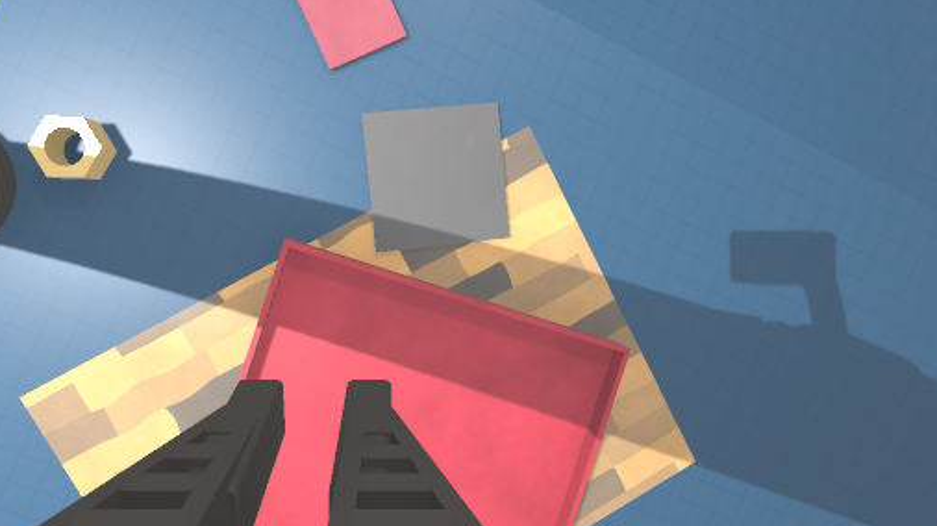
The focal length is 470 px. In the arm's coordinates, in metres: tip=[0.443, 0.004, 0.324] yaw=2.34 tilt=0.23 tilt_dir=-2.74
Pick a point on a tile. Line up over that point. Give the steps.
Tile: at (436, 176)
Spot straight below the gripper: (344, 263)
Gap right in the picture ~ 0.066 m
Gap up in the picture ~ 0.061 m
Picture right, in the arm's axes = (cos(yaw), sin(yaw)) = (cos(2.34), sin(2.34)) = (-0.696, 0.718)
Picture up, in the arm's axes = (-sin(yaw), cos(yaw)) = (-0.718, -0.696)
Move = gap right * picture right + gap up * picture up = 0.066 * (-0.696, 0.718) + 0.061 * (-0.718, -0.696) = (-0.090, 0.005) m
Target = tip + move = (0.443, 0.004) + (-0.090, 0.005) = (0.353, 0.009) m
Distance to move = sqrt((-0.090)**2 + 0.005**2) = 0.090 m
Lined up already (within 0.02 m)? 0.090 >= 0.02, so no
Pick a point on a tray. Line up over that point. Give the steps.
Tray: at (454, 393)
Spot straight below the gripper: (344, 263)
Gap right in the picture ~ 0.082 m
Gap up in the picture ~ -0.099 m
Picture right, in the arm's axes = (cos(yaw), sin(yaw)) = (cos(2.34), sin(2.34)) = (-0.696, 0.718)
Picture up, in the arm's axes = (-sin(yaw), cos(yaw)) = (-0.718, -0.696)
Move = gap right * picture right + gap up * picture up = 0.082 * (-0.696, 0.718) + (-0.099) * (-0.718, -0.696) = (0.014, 0.128) m
Target = tip + move = (0.443, 0.004) + (0.014, 0.128) = (0.457, 0.132) m
Distance to move = sqrt(0.014**2 + 0.128**2) = 0.129 m
Lined up already (within 0.02 m)? 0.129 >= 0.02, so no
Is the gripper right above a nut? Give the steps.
Nut: at (56, 141)
Spot straight below the gripper: (344, 263)
Gap right in the picture ~ -0.189 m
Gap up in the picture ~ 0.080 m
Picture right, in the arm's axes = (cos(yaw), sin(yaw)) = (cos(2.34), sin(2.34)) = (-0.696, 0.718)
Picture up, in the arm's axes = (-sin(yaw), cos(yaw)) = (-0.718, -0.696)
Move = gap right * picture right + gap up * picture up = -0.189 * (-0.696, 0.718) + 0.080 * (-0.718, -0.696) = (0.074, -0.191) m
Target = tip + move = (0.443, 0.004) + (0.074, -0.191) = (0.517, -0.187) m
Distance to move = sqrt(0.074**2 + (-0.191)**2) = 0.205 m
Lined up (within 0.02 m)? 0.205 >= 0.02, so no
